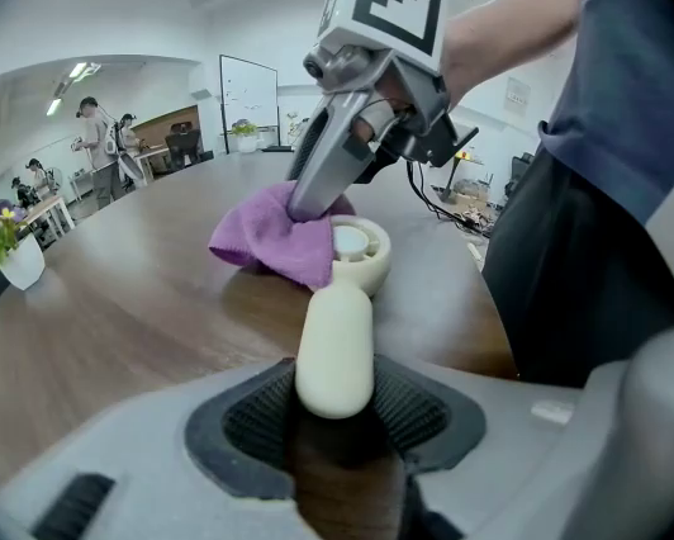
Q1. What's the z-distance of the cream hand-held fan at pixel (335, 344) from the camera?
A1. 9.2 cm

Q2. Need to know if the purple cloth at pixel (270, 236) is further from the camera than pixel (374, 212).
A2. no

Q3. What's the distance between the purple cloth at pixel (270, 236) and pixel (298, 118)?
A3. 319.4 cm

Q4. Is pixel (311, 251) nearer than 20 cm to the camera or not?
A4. yes

